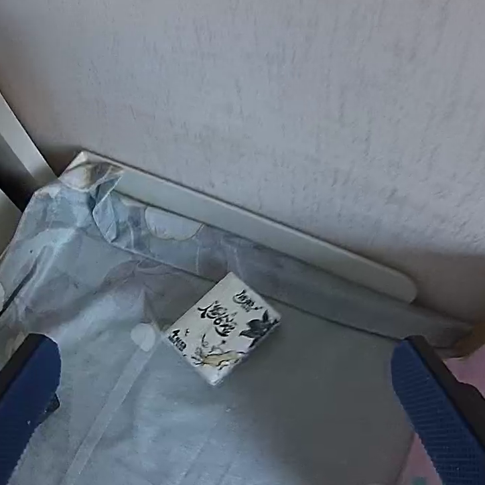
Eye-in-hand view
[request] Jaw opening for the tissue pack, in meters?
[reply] 0.062 meters
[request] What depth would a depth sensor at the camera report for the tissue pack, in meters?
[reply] 0.256 meters
